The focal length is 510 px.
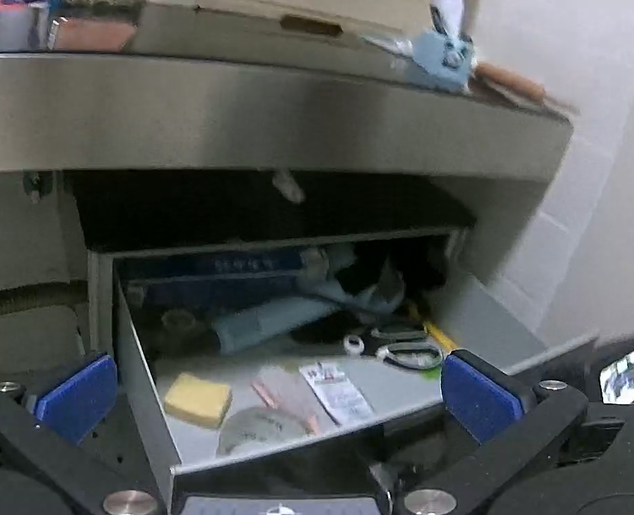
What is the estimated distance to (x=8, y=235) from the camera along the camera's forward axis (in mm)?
759

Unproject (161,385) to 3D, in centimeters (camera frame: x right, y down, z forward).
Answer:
(-14.5, 12.3, 45.8)

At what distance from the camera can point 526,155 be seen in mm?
484

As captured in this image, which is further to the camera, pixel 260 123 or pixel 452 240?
pixel 452 240

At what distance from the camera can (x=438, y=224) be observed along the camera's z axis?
23.41 inches

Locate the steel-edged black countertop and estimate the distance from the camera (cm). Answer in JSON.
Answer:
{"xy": [145, 99], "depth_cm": 27.3}

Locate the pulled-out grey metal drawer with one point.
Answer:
(137, 368)

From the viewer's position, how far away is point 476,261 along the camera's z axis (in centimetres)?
64.7

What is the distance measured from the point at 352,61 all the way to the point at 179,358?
0.326 m

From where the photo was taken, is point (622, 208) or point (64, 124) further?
point (622, 208)

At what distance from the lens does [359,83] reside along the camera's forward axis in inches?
13.40

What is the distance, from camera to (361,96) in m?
0.347

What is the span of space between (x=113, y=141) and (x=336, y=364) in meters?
0.350

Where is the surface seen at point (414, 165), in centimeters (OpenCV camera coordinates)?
(8.1, -7.5, 41.3)

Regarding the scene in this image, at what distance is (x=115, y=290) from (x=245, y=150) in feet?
0.623

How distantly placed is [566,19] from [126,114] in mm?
485

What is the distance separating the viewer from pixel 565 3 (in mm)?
481

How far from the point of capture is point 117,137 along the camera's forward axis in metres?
0.278

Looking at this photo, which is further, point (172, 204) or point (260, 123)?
point (172, 204)
